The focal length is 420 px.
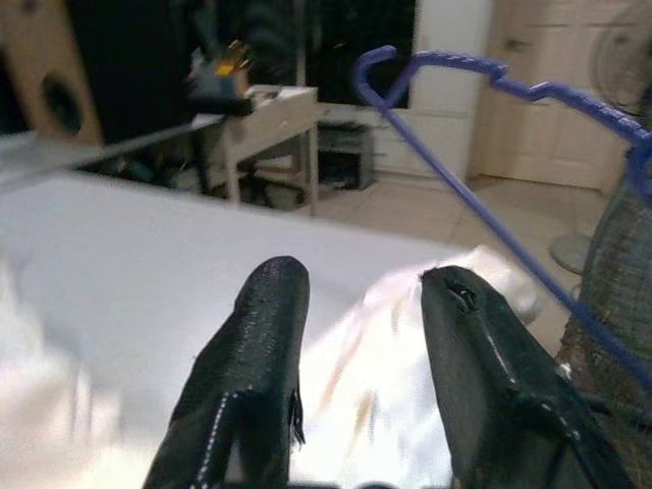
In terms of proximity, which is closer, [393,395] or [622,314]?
[393,395]

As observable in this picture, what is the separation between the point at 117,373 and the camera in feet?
1.028

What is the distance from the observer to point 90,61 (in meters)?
0.806

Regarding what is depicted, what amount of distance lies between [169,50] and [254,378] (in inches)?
42.09

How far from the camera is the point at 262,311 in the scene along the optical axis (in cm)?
7.4

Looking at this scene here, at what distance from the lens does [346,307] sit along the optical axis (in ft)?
1.221

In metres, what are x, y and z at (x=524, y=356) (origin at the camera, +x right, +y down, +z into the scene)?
(0.031, 0.017, 0.065)

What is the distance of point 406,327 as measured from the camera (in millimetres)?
287

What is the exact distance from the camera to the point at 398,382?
0.254m

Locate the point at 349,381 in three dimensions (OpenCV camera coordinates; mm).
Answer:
(13, 84, 260)

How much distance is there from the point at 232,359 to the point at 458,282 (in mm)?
48

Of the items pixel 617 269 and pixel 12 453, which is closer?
pixel 12 453

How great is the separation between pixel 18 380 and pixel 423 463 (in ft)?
0.732

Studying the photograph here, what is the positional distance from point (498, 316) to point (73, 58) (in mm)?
971

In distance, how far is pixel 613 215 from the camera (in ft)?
1.370

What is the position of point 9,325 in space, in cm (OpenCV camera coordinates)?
(-24.2, 5.7, 30.7)

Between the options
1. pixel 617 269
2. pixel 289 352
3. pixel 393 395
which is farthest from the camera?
pixel 617 269

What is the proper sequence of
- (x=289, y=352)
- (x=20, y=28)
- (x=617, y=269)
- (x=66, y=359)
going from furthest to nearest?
(x=20, y=28), (x=617, y=269), (x=66, y=359), (x=289, y=352)

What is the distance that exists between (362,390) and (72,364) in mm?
236

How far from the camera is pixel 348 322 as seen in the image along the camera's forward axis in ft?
1.008

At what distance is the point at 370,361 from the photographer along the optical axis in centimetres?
27.2

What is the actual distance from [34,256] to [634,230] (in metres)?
0.654

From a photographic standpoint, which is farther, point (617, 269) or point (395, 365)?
point (617, 269)
